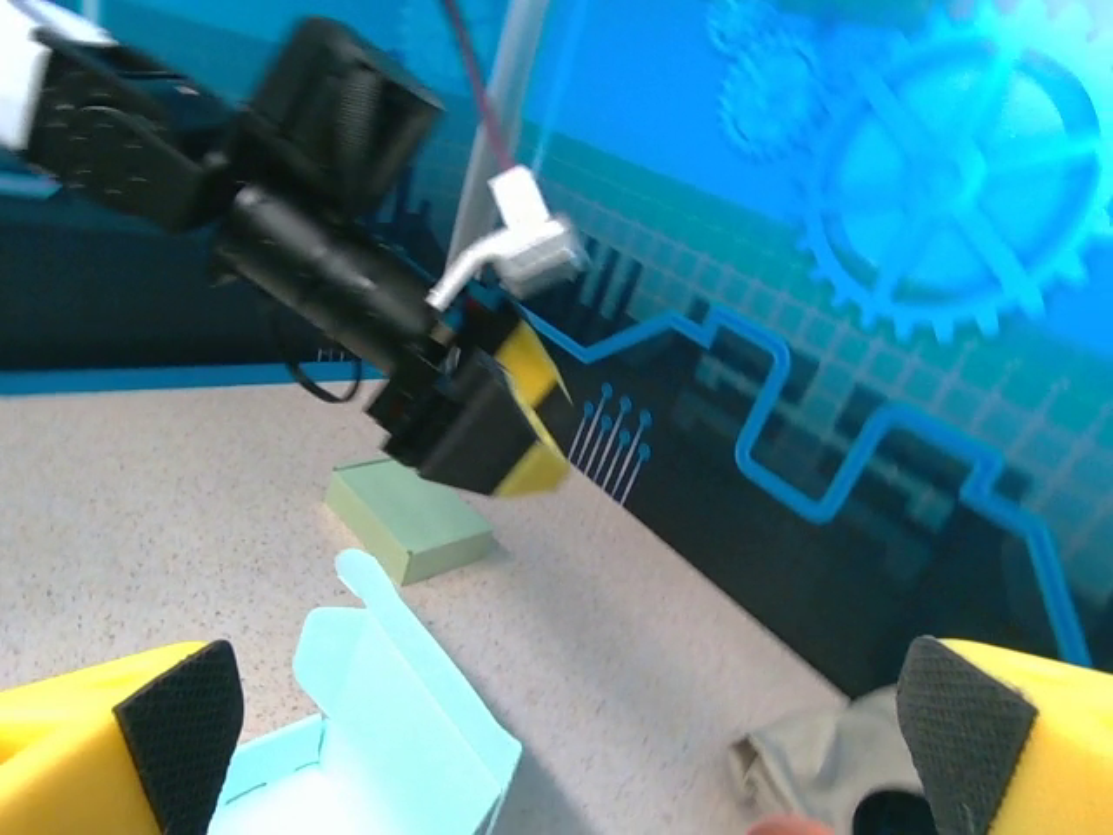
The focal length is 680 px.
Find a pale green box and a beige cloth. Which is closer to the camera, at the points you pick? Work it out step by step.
Pale green box: at (407, 521), depth: about 67.9 cm
Beige cloth: at (813, 764), depth: about 55.8 cm
Comparison: 55.8 < 67.9
Closer: beige cloth
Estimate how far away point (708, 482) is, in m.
0.809
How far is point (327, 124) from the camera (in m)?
0.297
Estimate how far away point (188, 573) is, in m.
0.584
